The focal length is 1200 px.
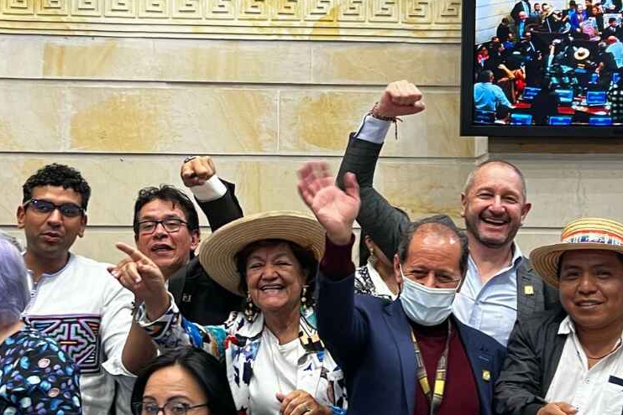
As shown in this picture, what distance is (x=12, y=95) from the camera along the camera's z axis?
757cm

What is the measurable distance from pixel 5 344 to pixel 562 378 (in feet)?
6.07

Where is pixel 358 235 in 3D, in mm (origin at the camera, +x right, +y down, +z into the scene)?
(298, 174, 7569)

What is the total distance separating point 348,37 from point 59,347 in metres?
4.33

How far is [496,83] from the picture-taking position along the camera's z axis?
7.57 metres

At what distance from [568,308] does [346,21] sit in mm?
4071

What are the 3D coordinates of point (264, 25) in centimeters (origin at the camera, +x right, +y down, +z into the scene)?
(-30, -118, 779)

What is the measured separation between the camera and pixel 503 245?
464 centimetres

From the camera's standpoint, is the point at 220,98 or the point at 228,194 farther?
the point at 220,98

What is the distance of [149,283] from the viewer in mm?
3979

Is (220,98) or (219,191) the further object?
(220,98)

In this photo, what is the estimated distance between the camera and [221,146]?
7.67 meters

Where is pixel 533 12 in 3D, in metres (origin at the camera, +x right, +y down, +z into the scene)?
(1.40, -1.23, 7.60)

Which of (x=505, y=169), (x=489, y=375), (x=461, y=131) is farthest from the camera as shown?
(x=461, y=131)

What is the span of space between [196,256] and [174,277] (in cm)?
15

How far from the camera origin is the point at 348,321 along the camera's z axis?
3.66 meters

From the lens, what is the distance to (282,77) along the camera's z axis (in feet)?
25.5

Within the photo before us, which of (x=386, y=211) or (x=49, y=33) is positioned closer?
(x=386, y=211)

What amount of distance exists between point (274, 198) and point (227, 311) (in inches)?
113

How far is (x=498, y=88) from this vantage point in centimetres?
757

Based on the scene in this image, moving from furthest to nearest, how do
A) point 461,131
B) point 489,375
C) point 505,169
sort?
1. point 461,131
2. point 505,169
3. point 489,375

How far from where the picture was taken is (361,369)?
382cm

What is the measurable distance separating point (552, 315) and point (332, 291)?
102 centimetres
